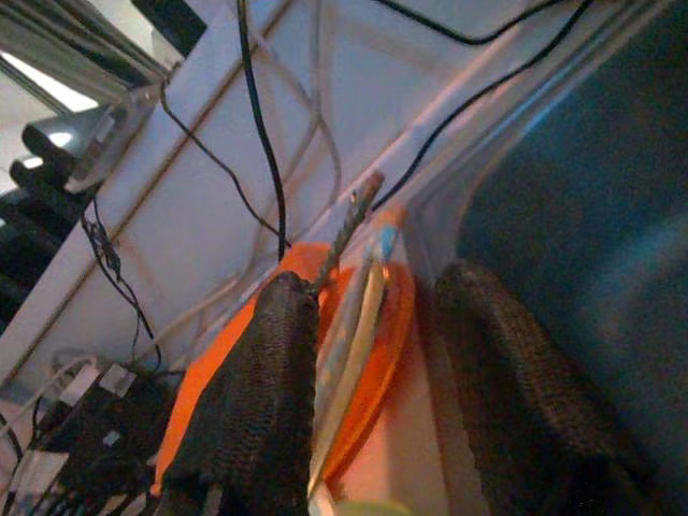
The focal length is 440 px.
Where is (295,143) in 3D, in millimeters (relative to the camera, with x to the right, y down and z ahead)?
(-51, -116, 430)

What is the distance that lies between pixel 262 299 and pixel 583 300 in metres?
0.34

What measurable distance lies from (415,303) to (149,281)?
37.7 cm

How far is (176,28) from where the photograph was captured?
17.20 inches

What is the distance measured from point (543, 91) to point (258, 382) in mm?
356

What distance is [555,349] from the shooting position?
69 mm

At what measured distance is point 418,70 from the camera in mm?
400

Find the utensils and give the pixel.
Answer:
(355, 278)

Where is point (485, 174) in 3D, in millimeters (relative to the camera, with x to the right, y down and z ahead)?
(110, -67, 340)

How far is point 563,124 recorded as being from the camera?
0.33 m

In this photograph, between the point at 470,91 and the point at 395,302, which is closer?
the point at 395,302

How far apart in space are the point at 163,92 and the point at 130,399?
0.38m

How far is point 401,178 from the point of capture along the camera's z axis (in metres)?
0.45

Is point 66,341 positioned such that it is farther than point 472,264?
Yes

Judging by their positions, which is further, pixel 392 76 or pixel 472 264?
pixel 392 76

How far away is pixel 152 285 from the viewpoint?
53.3 centimetres

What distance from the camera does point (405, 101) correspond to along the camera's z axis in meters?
0.42

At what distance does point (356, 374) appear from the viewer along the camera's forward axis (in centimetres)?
14.0
